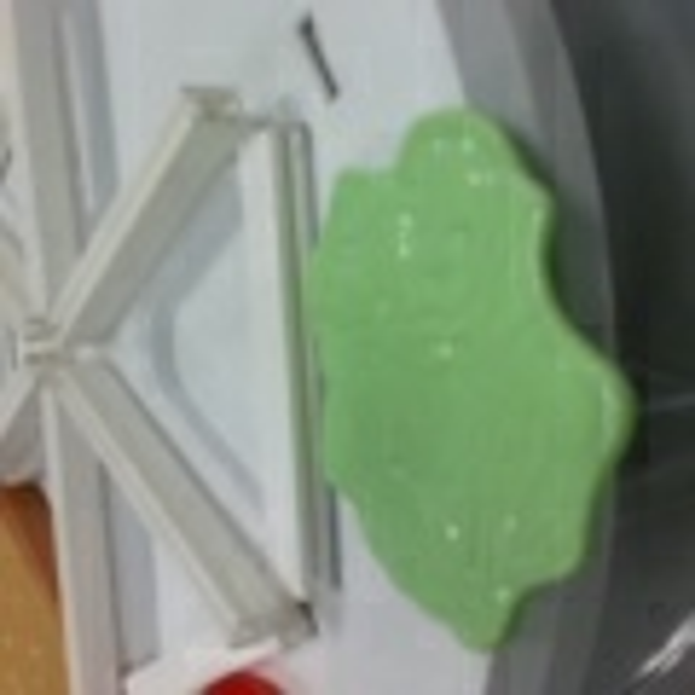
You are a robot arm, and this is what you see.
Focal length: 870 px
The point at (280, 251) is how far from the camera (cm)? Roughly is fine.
15 centimetres
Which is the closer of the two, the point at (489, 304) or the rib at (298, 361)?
The point at (489, 304)
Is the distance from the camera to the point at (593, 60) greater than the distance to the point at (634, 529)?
Yes
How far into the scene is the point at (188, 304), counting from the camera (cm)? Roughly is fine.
19 centimetres
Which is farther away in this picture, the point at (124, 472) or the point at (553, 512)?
The point at (124, 472)
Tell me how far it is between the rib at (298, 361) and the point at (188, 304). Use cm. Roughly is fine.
5 centimetres
